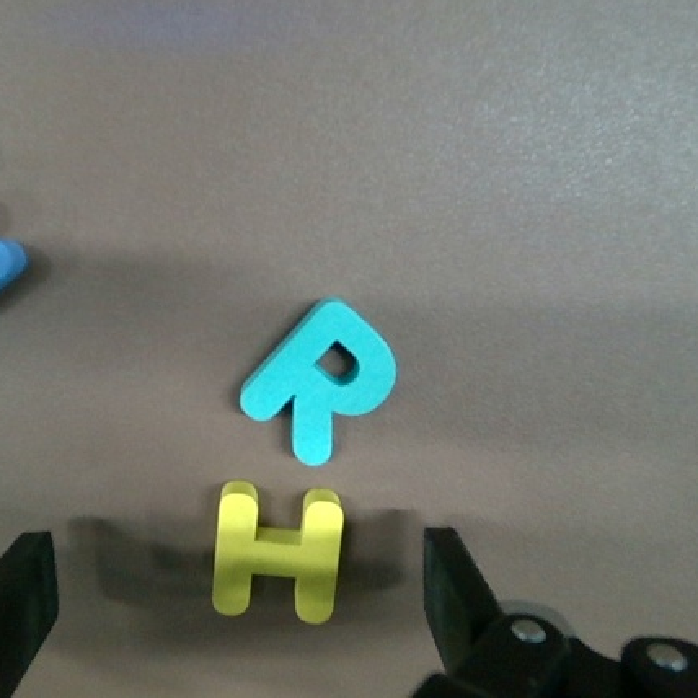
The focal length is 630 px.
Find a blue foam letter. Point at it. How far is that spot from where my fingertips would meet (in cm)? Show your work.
Where the fingertips would meet: pixel (240, 538), depth ≈ 16.4 cm
Blue foam letter: pixel (291, 375), depth ≈ 14.4 cm
Forward = object depth - fingertip depth = 14.4 - 16.4 = -2.0 cm
Right of the fingertips ≈ 1.3 cm
Down from the fingertips ≈ -4.5 cm
Total distance = sqrt(forward^2 + right^2 + down^2) = sqrt((-2.0)^2 + 1.3^2 + (-4.5)^2) = 5.1 cm
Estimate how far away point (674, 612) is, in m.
0.158
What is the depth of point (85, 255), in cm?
15.0
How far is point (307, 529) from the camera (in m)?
0.149
